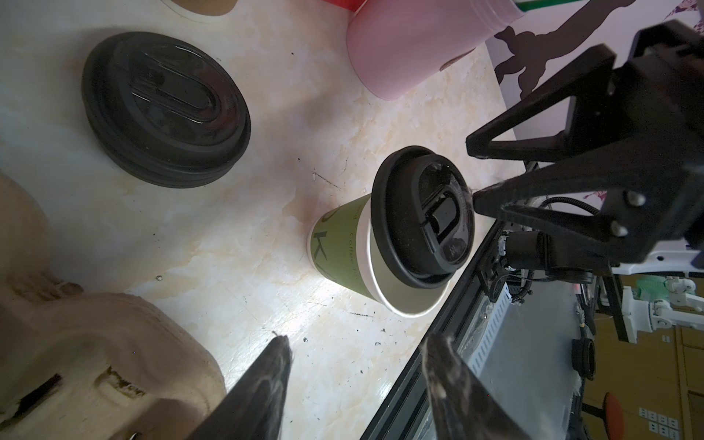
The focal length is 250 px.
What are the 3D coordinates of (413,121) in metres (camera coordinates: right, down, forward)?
(0.082, -0.118, 0.353)

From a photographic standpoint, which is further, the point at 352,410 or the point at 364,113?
the point at 364,113

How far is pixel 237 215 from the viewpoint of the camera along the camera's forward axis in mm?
202

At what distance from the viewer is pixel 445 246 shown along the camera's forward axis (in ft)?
0.483

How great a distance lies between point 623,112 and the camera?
5.24 inches

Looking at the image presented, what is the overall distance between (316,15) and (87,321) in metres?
0.303

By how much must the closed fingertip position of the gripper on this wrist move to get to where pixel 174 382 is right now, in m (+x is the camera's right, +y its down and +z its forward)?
(-0.078, 0.019, 0.012)

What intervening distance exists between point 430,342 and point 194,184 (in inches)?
7.12

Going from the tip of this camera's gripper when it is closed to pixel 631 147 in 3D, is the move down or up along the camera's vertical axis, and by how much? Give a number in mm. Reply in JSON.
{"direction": "up", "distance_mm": 74}

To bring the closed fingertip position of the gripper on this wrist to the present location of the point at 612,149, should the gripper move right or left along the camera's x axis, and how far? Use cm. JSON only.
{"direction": "right", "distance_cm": 10.9}

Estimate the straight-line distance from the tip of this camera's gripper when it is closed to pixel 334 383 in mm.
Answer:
180

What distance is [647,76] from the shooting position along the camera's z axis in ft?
0.362

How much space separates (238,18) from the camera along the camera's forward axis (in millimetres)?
220

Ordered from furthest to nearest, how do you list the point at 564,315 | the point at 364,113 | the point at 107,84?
the point at 564,315 → the point at 364,113 → the point at 107,84

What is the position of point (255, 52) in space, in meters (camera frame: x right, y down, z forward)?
(-0.093, -0.135, 0.226)

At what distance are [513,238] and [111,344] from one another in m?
0.504

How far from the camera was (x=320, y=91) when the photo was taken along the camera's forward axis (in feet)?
0.867

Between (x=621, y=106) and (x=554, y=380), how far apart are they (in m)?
0.658

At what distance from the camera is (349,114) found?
28.4cm

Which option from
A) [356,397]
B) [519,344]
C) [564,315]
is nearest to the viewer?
[356,397]

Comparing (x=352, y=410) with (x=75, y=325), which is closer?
(x=75, y=325)

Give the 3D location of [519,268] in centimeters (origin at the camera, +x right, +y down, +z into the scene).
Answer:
(28.4, 9.6, 42.7)

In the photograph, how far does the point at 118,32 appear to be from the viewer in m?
0.169

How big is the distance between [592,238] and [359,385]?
0.233m

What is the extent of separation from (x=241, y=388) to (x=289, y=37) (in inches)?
10.96

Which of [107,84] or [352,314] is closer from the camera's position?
[107,84]

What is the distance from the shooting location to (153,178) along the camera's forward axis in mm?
158
